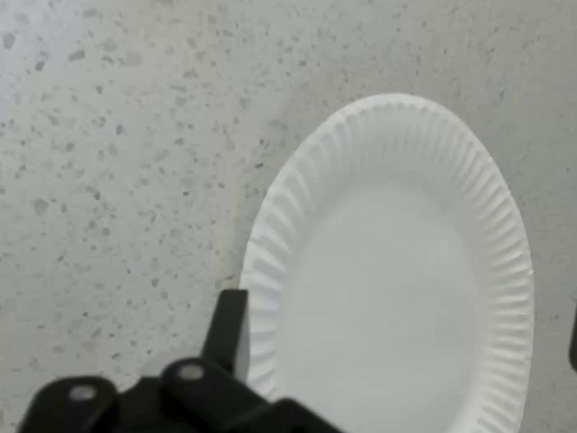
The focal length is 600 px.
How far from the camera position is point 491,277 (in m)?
0.34

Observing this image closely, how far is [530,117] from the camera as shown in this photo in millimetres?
385

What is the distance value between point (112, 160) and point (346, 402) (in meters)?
0.15

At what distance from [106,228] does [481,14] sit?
10.11 inches

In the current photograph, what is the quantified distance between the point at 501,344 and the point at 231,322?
25.0 centimetres

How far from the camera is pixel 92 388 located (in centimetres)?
10.7

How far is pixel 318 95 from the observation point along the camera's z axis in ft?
0.88

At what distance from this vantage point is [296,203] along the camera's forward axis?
0.803 ft

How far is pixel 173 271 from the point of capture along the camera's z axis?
0.717 ft

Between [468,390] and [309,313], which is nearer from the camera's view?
[309,313]

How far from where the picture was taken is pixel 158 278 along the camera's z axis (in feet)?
0.70

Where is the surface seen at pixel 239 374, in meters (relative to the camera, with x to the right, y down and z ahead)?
(-0.011, 0.035, 0.134)

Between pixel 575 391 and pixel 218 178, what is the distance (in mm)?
321

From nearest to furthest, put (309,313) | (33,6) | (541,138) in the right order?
(33,6) < (309,313) < (541,138)

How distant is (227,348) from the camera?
126 mm

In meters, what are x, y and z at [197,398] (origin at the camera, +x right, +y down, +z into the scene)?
(-0.016, 0.033, 0.107)

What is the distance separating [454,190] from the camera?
31.9cm

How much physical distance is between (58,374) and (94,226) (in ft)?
0.16

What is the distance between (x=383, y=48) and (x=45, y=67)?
0.16 meters

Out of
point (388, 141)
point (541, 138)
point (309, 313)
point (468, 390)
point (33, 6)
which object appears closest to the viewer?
point (33, 6)

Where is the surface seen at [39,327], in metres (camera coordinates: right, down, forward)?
(-0.078, 0.035, 0.188)

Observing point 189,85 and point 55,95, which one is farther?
point 189,85
